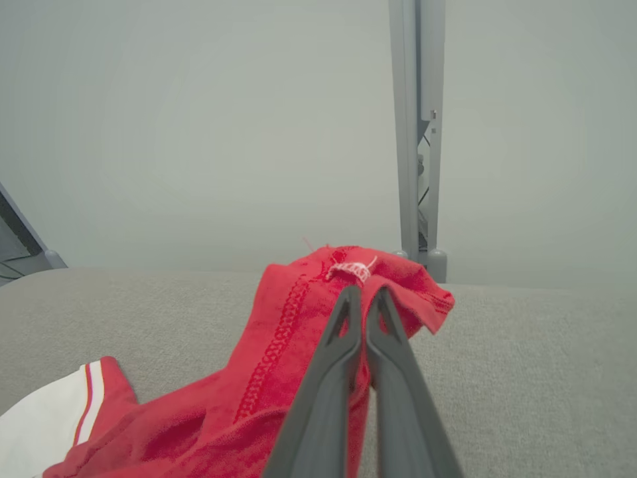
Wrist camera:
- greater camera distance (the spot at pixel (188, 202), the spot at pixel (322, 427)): the spot at pixel (188, 202)
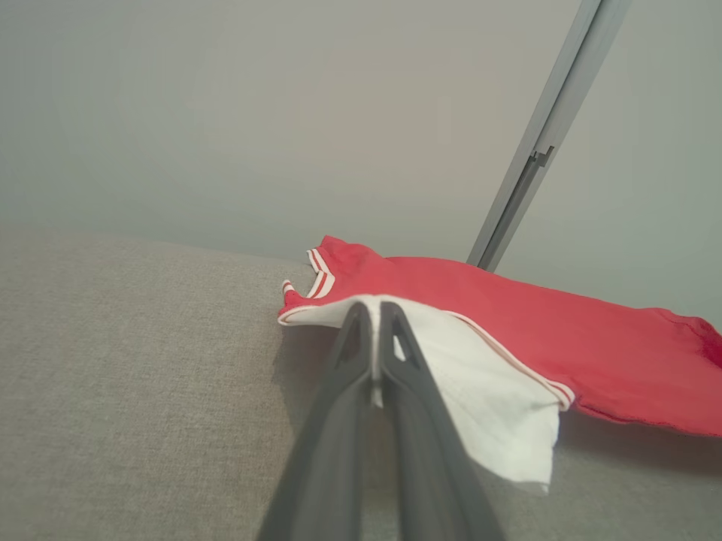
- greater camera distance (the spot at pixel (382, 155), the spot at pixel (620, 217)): the spot at pixel (620, 217)
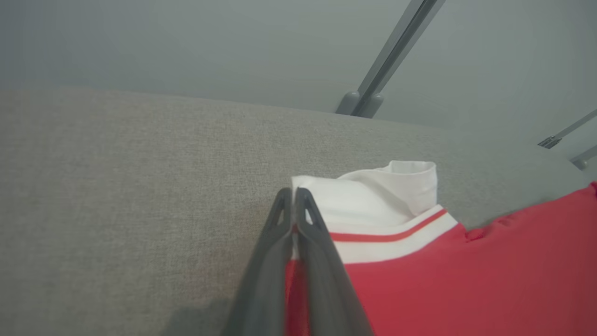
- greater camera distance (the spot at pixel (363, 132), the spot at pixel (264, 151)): the spot at pixel (363, 132)
